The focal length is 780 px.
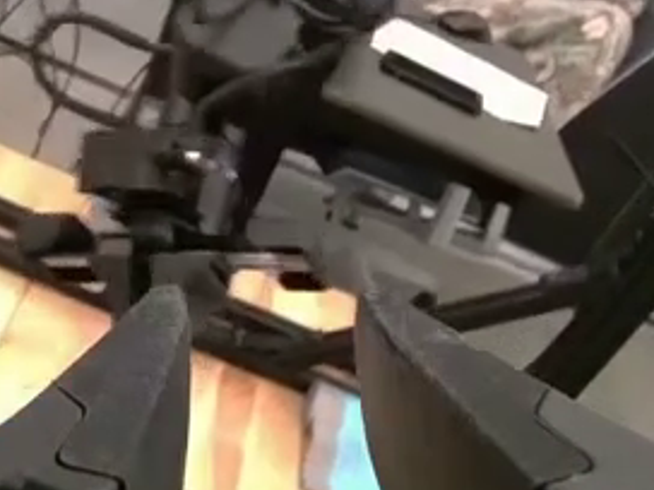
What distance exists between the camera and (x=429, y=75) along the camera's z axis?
112.5cm

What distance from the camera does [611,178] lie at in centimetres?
238.4

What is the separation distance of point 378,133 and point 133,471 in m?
0.95

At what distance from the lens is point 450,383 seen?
0.08m

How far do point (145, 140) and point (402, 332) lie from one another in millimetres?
344

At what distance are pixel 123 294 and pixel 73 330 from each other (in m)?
0.27

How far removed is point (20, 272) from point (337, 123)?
1.523ft

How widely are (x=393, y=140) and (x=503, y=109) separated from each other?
0.24 metres

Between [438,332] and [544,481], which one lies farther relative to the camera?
[438,332]

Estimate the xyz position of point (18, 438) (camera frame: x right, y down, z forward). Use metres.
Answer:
(-0.026, 0.016, 0.063)

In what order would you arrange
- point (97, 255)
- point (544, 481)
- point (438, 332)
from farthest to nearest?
point (97, 255)
point (438, 332)
point (544, 481)

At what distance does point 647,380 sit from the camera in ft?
8.54

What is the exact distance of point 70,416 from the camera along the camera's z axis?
6.7 centimetres

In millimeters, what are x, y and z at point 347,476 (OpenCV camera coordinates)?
(14, 192, 672)

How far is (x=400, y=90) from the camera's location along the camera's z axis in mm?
1077

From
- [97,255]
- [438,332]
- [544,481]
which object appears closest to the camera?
[544,481]

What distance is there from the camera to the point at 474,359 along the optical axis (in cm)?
8.7

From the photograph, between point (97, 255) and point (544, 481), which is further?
point (97, 255)

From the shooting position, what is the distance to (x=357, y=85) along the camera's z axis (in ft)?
3.38

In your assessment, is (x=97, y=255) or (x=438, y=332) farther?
(x=97, y=255)

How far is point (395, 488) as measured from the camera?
94 mm

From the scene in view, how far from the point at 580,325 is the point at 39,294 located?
466 mm

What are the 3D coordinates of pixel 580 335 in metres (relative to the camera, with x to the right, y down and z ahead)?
(0.206, 0.073, 0.690)
